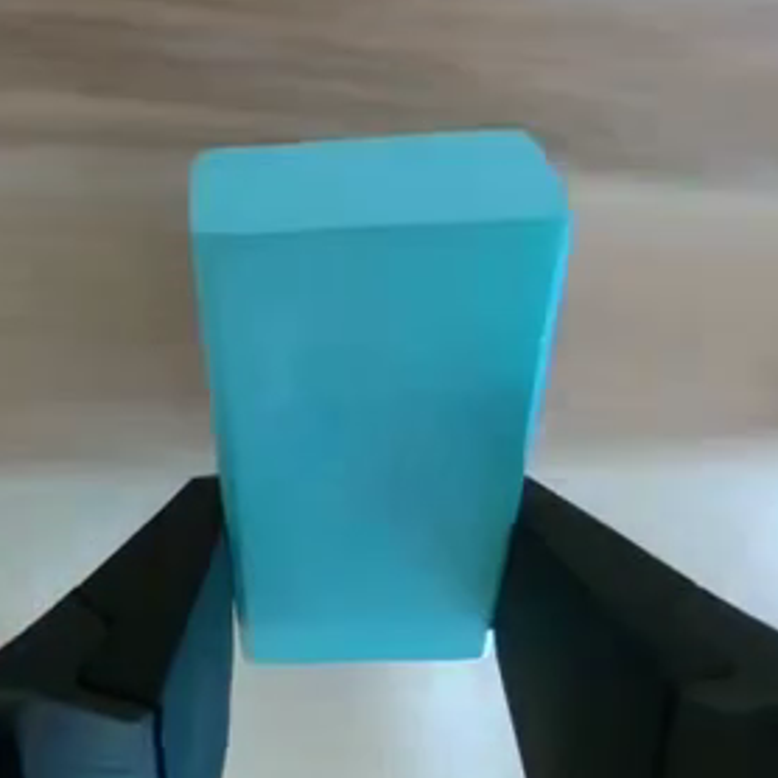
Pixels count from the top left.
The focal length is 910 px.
Operator: Measure the width of the light-blue block from the image. Give it in centimeters. Reply in plain English.
Robot: I'd say 2.7 centimeters.
